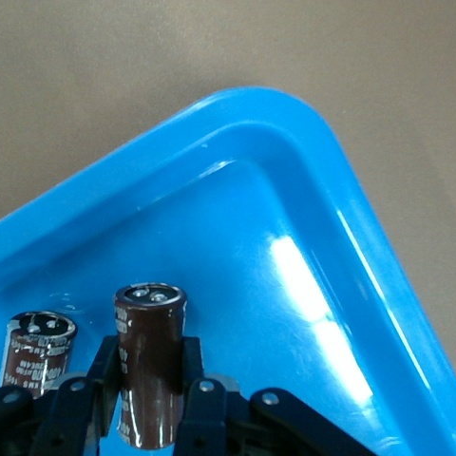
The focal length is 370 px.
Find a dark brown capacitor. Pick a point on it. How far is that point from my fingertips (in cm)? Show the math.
Where the fingertips would meet: at (150, 371), depth: about 16.4 cm
Dark brown capacitor: at (39, 336), depth: about 15.4 cm
Forward = object depth - fingertip depth = 15.4 - 16.4 = -1.0 cm
Right of the fingertips: about -4.6 cm
Down from the fingertips: about -1.8 cm
Distance = sqrt(forward^2 + right^2 + down^2) = sqrt((-1.0)^2 + (-4.6)^2 + (-1.8)^2) = 5.0 cm
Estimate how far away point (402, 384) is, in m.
0.15
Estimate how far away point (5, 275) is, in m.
0.17
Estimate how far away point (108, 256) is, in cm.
17.1
